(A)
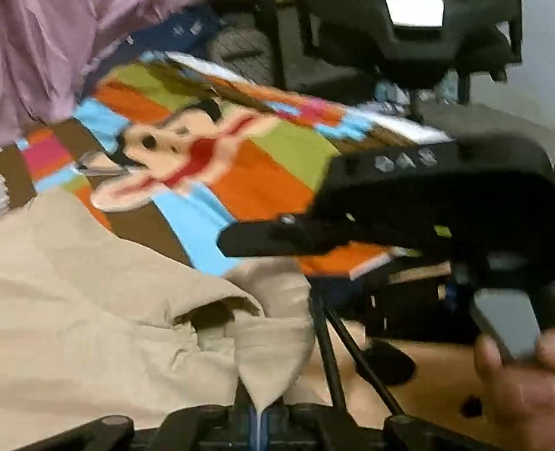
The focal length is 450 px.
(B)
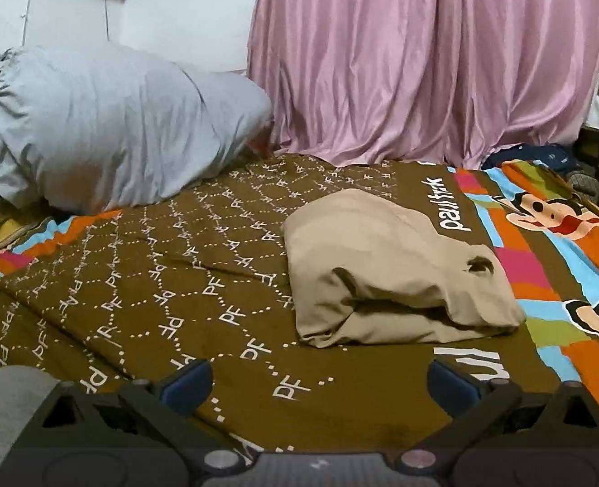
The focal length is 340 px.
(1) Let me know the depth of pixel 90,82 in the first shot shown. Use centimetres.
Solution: Approximately 111.7 cm.
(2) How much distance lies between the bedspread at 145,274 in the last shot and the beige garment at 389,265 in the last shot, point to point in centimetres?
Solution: Approximately 34.5 cm.
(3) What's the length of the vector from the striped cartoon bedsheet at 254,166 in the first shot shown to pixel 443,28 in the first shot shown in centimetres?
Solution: Approximately 53.4 cm.
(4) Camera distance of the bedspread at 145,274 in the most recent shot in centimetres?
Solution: Approximately 45.8 cm.
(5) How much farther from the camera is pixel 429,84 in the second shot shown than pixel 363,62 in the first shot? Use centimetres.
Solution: 29.8 cm.
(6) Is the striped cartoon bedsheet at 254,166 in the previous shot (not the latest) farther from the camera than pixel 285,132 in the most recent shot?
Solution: No.
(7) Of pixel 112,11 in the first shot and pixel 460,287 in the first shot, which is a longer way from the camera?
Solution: Pixel 112,11 in the first shot.
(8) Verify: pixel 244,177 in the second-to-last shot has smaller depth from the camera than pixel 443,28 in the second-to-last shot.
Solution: Yes.
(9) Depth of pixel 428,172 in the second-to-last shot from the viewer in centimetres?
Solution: Approximately 13.8 cm.
